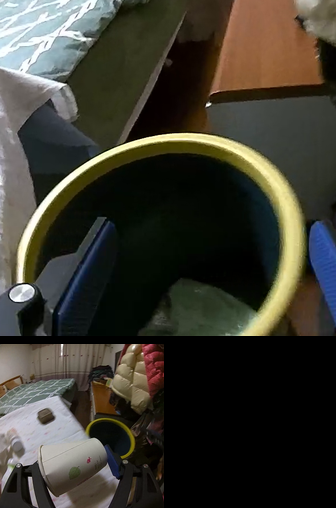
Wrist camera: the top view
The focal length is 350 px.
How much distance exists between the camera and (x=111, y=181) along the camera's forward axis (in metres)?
0.343

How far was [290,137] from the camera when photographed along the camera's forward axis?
58.8 centimetres

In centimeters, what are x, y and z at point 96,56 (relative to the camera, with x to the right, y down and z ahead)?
(-23.2, -34.7, 105.1)

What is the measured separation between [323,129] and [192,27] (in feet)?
6.097

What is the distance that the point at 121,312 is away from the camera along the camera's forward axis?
377 mm

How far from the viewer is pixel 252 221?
1.022 feet

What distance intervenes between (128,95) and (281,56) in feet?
2.315

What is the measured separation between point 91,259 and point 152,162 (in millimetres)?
244

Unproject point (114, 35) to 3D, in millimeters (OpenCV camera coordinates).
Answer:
(-194, -452, 1137)

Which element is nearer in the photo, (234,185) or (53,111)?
(234,185)

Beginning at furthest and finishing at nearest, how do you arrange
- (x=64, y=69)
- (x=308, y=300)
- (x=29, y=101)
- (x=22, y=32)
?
(x=22, y=32)
(x=64, y=69)
(x=308, y=300)
(x=29, y=101)

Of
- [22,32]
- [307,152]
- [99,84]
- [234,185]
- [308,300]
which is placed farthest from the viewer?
[22,32]

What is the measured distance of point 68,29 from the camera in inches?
39.24

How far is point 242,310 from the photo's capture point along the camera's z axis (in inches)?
15.07

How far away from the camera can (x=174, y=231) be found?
38.2 cm

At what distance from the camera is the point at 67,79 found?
3.040 ft

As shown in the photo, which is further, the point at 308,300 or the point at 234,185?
the point at 308,300

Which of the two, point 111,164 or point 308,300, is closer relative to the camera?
point 111,164

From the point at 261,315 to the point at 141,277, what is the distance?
0.759 ft

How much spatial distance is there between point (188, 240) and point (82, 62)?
769 millimetres

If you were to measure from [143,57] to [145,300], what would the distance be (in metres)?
1.080

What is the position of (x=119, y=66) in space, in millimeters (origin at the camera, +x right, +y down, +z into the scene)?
(-172, -345, 1161)

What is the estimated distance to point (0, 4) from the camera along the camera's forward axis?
2022 mm
